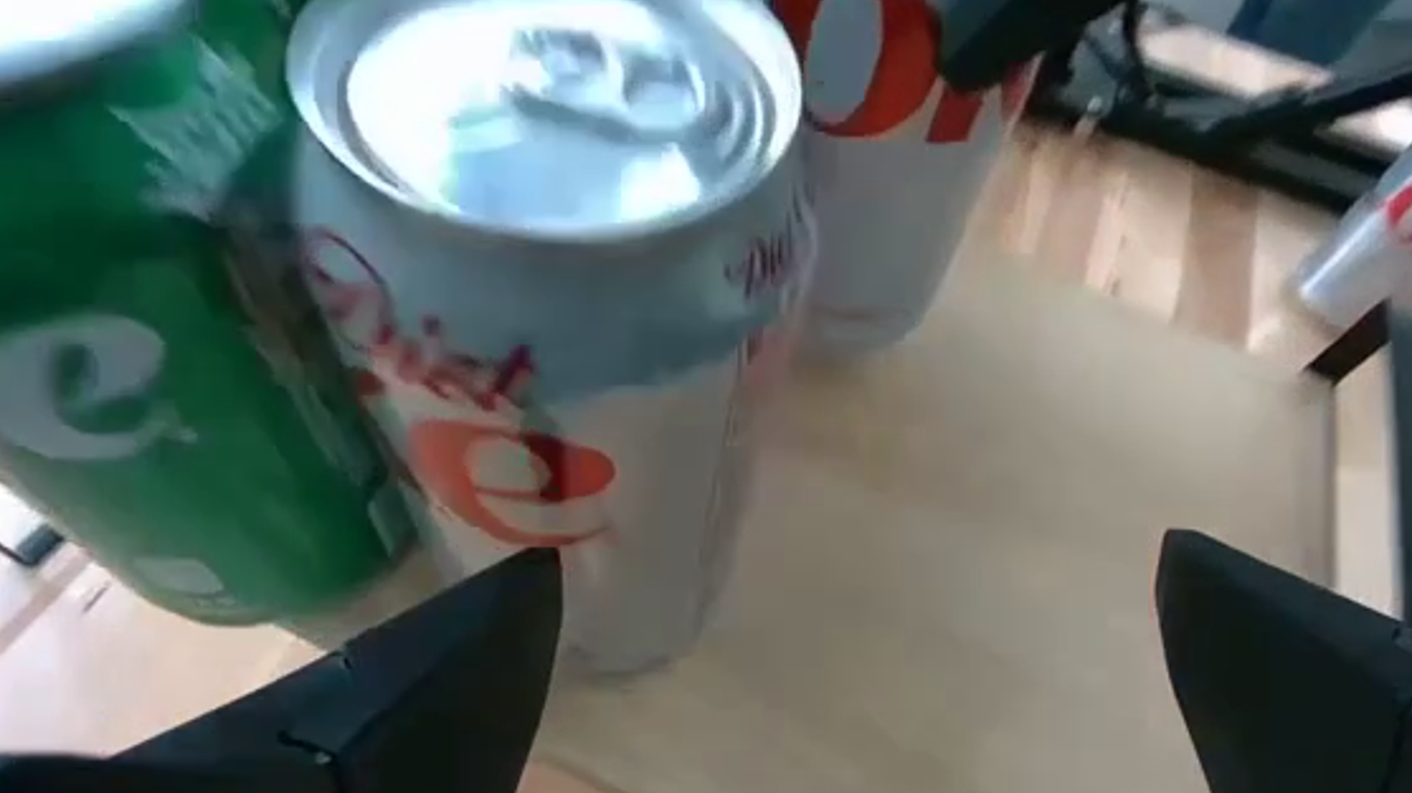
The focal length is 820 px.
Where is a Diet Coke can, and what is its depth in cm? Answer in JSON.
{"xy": [553, 221], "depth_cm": 8.1}
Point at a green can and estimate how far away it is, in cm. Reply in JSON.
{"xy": [143, 393], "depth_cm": 10.7}
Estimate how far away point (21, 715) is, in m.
0.283
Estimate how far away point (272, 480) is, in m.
0.133
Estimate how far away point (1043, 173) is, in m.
0.526
